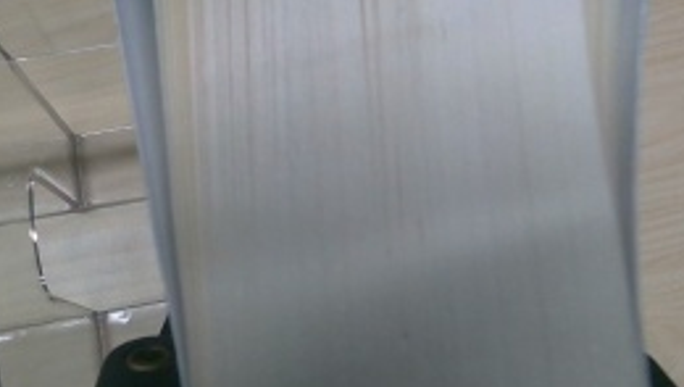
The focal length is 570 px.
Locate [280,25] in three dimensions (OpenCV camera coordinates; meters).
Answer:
(-0.007, -0.018, 0.062)

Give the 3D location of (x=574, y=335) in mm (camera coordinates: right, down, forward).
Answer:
(24, 15, 62)

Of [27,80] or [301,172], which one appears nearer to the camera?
[301,172]

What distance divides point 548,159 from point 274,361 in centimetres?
3.6

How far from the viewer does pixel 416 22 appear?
64 millimetres

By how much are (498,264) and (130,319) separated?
0.834 ft

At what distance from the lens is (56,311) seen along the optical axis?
0.715 feet

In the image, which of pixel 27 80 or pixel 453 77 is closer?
pixel 453 77

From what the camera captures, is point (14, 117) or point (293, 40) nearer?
point (293, 40)

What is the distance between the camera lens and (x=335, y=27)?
6.3cm

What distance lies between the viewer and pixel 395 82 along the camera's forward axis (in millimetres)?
63

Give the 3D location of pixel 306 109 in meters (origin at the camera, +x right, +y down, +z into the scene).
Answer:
(-0.004, -0.009, 0.061)

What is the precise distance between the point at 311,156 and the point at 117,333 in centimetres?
25.1

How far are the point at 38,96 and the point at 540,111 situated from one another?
24.6 cm

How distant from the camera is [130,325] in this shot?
276 millimetres

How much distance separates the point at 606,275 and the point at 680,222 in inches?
12.70

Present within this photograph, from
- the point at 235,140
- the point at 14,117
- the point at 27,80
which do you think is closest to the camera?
the point at 235,140

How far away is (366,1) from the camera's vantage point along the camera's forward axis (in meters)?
0.063

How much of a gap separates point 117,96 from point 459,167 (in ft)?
0.930

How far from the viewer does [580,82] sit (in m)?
0.065

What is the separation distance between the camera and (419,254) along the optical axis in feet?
0.200

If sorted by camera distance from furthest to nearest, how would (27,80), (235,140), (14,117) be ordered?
(27,80), (14,117), (235,140)

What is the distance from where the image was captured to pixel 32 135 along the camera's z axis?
9.08 inches
